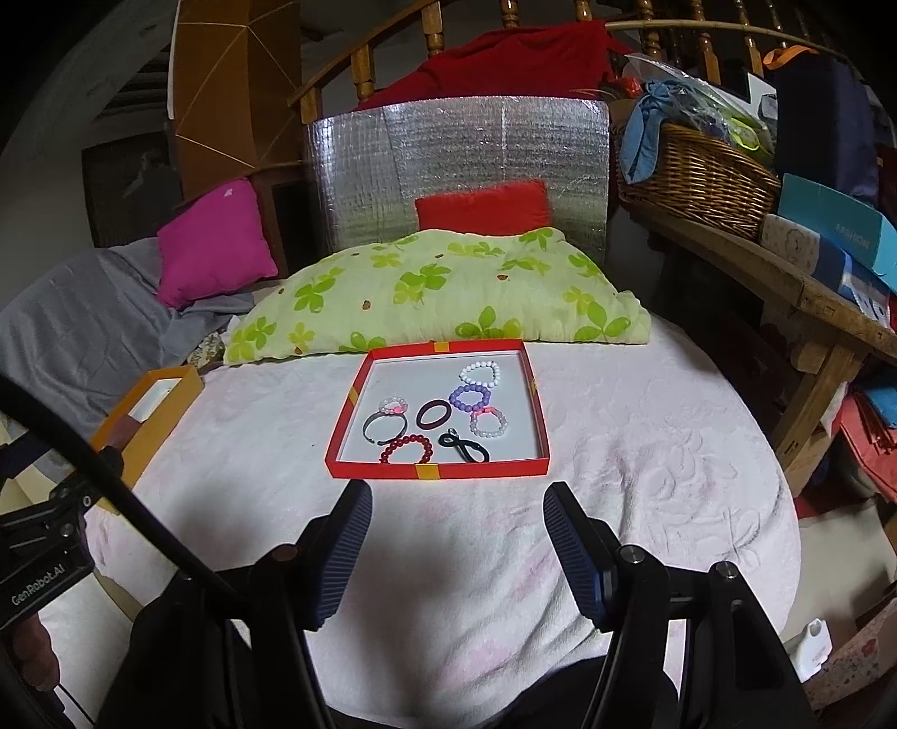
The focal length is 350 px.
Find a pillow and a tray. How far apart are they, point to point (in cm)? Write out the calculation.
Pillow: at (438, 298), depth ≈ 60.9 cm
Tray: at (443, 473), depth ≈ 38.7 cm
Gap across the image ≈ 26.5 cm
Depth gap = 60.9 - 38.7 = 22.2 cm
Distance = √(gap across the image² + depth gap²) = √(26.5² + 22.2²) = 34.6 cm
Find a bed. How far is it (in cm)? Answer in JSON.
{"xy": [645, 505], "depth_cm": 33.6}
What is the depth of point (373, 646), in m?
0.249
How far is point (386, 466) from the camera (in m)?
0.386
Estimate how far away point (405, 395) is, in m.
0.523
